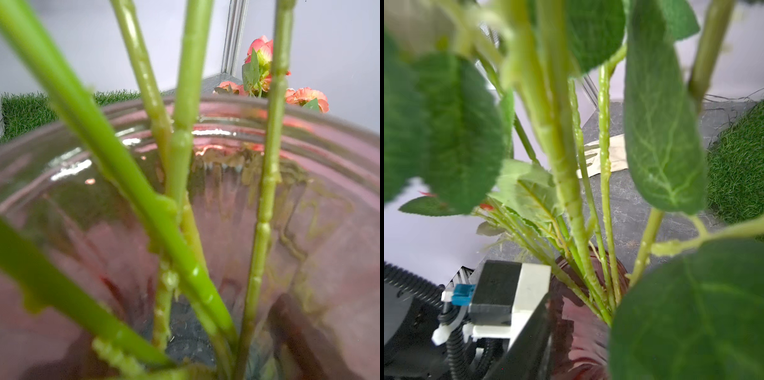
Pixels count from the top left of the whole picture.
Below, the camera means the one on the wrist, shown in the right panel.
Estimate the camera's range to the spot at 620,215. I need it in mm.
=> Its depth is about 447 mm.
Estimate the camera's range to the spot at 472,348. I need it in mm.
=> Its depth is about 188 mm.
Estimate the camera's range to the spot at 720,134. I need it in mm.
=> Its depth is about 386 mm.
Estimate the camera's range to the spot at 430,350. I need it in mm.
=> Its depth is about 175 mm.
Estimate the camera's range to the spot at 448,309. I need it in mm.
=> Its depth is about 151 mm.
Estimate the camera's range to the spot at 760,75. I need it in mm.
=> Its depth is about 388 mm.
